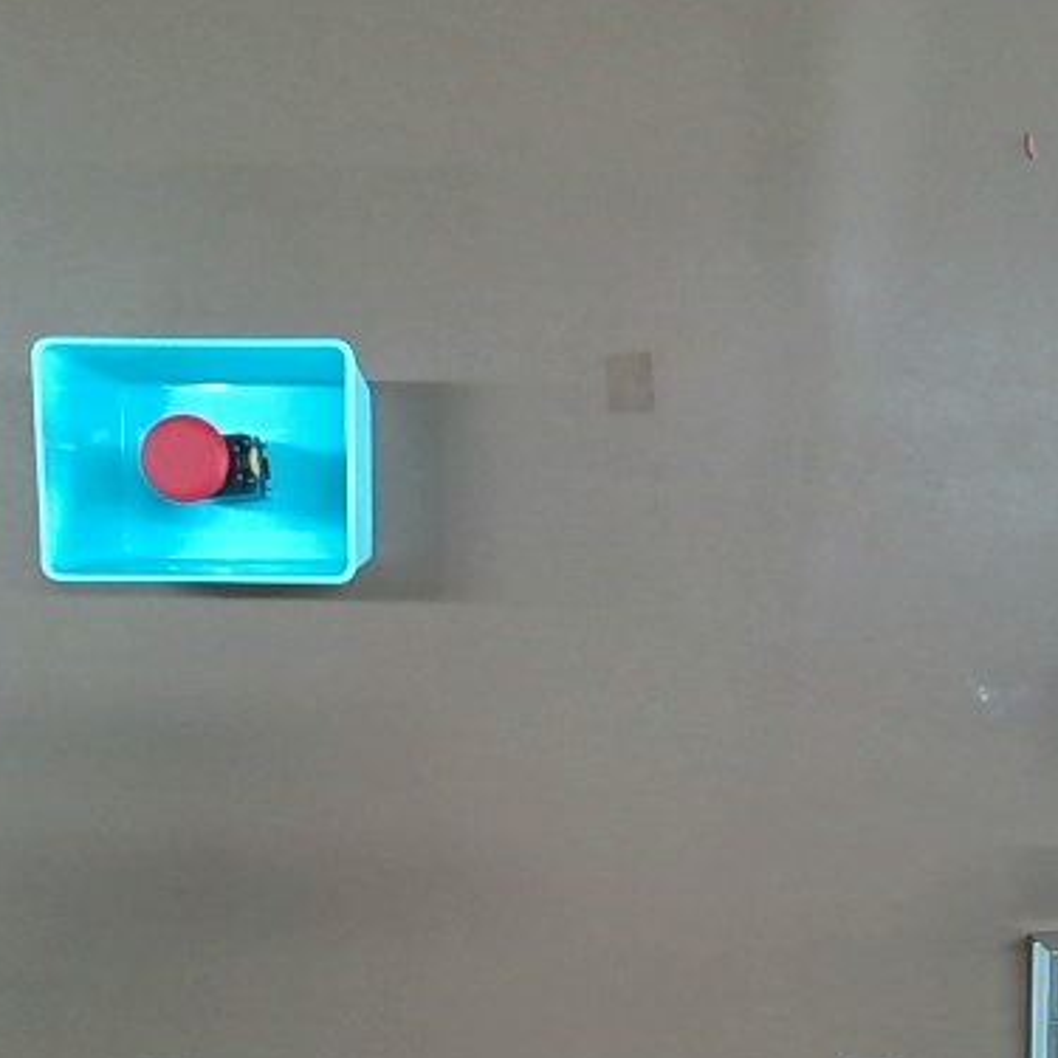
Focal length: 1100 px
- How broad is the red cap? Reply in plain English.
- roughly 1.5 inches
- Is the red cap or is the blue bin the farther one from the camera? Reply in plain English.
- Probably the blue bin.
- Could you work out the distance between the blue bin near column 289, row 393 and the red cap near column 181, row 450? Reply in plain English.
- Just about 3.5 inches.
